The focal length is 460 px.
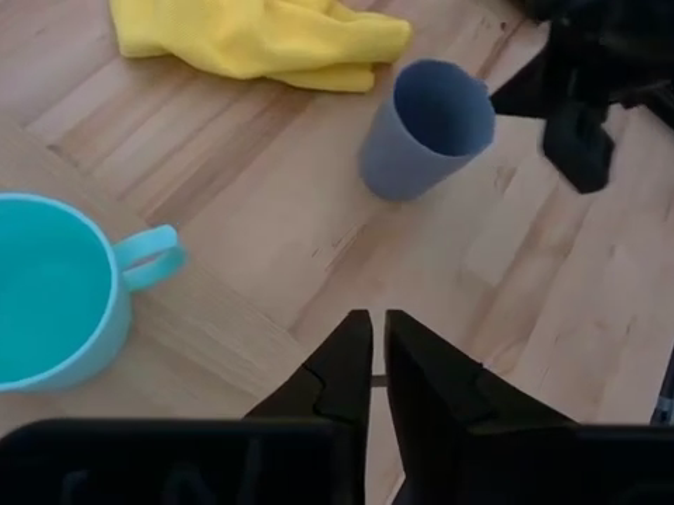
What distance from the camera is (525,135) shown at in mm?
501

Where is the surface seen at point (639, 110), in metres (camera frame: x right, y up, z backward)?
(0.385, 0.181, -0.575)

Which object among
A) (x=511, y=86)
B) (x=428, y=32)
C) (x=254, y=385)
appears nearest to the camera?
(x=254, y=385)

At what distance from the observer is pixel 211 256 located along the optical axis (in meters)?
0.359

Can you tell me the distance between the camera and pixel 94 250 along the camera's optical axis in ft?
0.795

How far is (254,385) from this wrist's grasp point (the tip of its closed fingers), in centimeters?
21.3

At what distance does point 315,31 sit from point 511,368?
349mm

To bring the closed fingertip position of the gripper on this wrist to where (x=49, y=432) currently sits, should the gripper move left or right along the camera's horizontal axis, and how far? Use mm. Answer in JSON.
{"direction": "left", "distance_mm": 33}

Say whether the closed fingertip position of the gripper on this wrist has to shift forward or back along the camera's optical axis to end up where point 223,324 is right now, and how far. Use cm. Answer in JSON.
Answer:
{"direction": "forward", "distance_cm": 19.6}

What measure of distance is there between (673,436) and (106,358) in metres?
0.270

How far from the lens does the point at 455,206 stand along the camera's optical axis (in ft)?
1.461

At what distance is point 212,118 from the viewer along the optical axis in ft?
1.290

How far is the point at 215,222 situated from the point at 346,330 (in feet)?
0.975

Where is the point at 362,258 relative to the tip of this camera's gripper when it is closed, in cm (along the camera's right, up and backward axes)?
(1.2, 1.5, -29.0)

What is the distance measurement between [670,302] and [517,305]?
0.203m

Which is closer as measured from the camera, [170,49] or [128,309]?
[128,309]

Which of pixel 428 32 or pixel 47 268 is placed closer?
pixel 47 268

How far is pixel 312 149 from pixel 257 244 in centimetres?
10.6

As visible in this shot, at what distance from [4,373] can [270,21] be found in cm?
32.4

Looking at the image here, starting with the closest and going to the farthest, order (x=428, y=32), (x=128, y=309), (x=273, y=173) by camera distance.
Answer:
(x=128, y=309)
(x=273, y=173)
(x=428, y=32)

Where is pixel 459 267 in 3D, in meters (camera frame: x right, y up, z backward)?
(0.115, -0.014, -0.427)

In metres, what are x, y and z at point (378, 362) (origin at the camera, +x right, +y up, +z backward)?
(0.034, -0.092, -0.377)

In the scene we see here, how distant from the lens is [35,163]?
0.300 metres

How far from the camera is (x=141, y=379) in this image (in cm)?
28.1

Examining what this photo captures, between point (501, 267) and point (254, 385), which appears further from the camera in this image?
point (501, 267)

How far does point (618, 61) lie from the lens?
0.277 metres

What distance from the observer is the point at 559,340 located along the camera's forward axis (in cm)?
43.8
